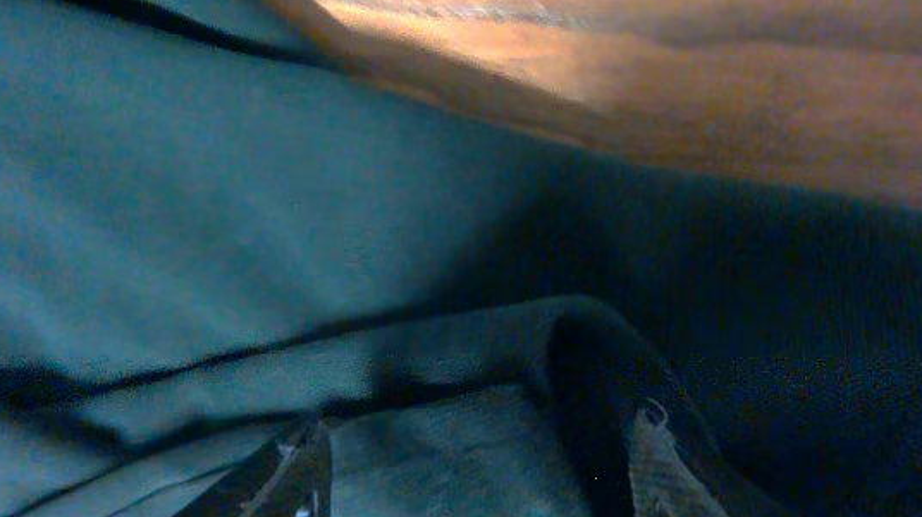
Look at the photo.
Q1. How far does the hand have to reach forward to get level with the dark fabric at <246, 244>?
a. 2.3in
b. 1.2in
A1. a.

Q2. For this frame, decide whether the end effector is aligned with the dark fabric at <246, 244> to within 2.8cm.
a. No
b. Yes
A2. a.

